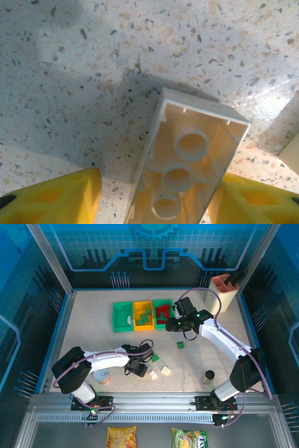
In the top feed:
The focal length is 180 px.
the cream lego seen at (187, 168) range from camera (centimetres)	7.2
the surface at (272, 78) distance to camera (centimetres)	8.0
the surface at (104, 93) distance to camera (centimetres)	8.5
